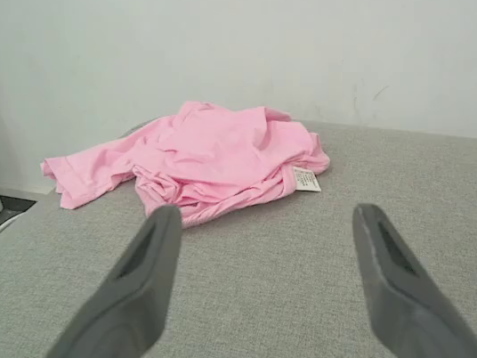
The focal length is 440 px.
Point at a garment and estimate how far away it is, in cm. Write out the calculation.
Pixel: (212, 157)
Endpoints: (60, 205), (305, 127)
Apparent size = sqrt((305 - 60)^2 + (205 - 127)^2) = 257 px
Real size: about 24.4 cm
Distance from the camera = focal length * real size / apparent size = 440 * 24.4 / 257 = 41.8 cm
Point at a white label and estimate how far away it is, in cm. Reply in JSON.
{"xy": [307, 179], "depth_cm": 39.6}
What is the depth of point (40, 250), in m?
0.359
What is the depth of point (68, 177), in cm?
44.5
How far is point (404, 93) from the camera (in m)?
0.666
